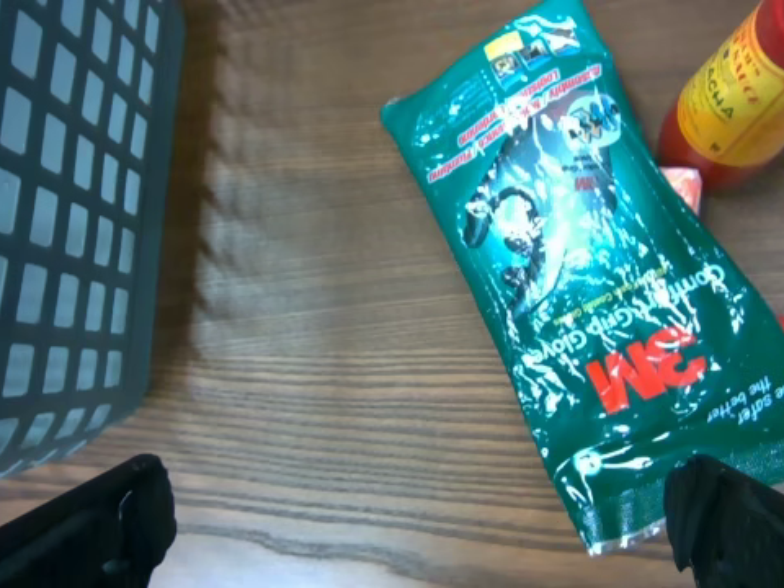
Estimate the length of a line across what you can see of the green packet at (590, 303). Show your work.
Actual span ≈ 12.7 cm
Endpoints: (504, 359), (706, 230)
Span in the image = √((706 - 504)² + (359 - 230)²) = 240 px
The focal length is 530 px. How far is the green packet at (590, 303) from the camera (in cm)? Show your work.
Depth = focal length × actual span / span in the image = 530 × 12.7 / 240 = 28.0 cm
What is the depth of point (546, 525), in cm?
30.9
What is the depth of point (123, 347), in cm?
31.2
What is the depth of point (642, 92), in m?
0.34
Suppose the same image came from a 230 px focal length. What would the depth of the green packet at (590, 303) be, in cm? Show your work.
Depth = focal length × actual span / span in the image = 230 × 12.7 / 240 = 12.2 cm
